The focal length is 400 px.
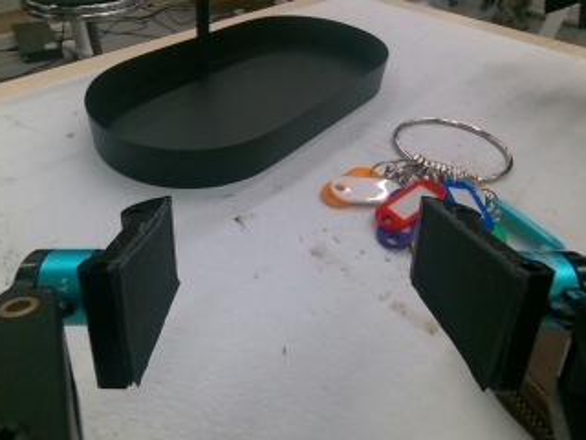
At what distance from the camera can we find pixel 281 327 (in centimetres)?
19.0

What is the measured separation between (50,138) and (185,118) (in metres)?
0.102

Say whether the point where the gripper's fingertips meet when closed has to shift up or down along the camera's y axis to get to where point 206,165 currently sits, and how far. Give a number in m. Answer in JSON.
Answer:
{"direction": "up", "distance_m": 0.041}

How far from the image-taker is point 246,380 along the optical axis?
0.554 ft

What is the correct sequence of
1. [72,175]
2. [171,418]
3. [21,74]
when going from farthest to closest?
[21,74] → [72,175] → [171,418]

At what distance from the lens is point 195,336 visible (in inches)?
7.12

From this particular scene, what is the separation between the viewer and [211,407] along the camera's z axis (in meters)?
0.159

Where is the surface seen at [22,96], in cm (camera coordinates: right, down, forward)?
(-23.3, -10.7, 32.2)

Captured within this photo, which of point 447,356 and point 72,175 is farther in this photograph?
point 72,175

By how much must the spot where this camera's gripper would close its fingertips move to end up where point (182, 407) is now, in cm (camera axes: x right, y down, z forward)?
(-4.5, 6.9, 4.3)

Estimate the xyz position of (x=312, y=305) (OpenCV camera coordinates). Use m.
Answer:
(0.009, 0.043, 0.201)

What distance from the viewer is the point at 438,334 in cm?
19.7

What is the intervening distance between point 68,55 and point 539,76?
1.982 m

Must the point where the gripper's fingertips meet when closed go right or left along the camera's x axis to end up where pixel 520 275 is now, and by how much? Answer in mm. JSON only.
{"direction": "right", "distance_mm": 40}

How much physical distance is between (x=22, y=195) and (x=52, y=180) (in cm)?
2.0

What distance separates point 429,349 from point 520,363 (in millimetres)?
118

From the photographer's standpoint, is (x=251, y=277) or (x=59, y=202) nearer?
(x=251, y=277)

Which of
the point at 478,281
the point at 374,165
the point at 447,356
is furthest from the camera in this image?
the point at 374,165

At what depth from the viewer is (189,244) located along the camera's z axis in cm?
22.1

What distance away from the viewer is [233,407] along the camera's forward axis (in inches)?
6.30

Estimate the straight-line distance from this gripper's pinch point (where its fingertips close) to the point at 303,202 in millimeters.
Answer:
144

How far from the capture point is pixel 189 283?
0.661ft

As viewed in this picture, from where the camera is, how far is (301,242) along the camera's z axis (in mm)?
231

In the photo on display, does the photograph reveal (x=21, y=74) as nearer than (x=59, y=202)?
No

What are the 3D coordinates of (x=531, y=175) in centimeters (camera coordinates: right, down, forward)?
(17.4, -3.3, 30.5)

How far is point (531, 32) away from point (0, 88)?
9.754 feet

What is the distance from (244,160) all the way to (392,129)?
0.466ft
